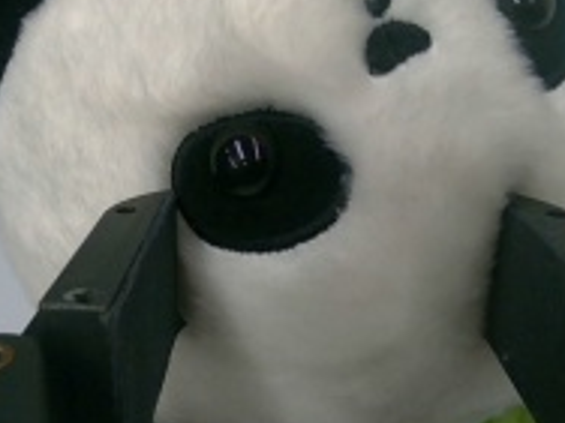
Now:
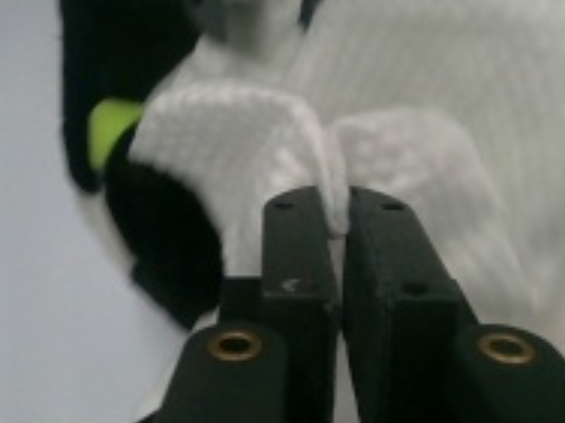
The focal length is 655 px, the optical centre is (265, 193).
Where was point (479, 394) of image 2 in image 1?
on the gripper
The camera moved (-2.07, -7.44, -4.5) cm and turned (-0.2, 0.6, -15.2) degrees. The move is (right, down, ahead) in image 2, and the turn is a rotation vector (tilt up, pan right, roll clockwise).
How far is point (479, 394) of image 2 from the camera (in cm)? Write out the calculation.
Same point in image 1: it moves with the camera, so can't triangulate
Depth by eye ≈ 6.2 cm
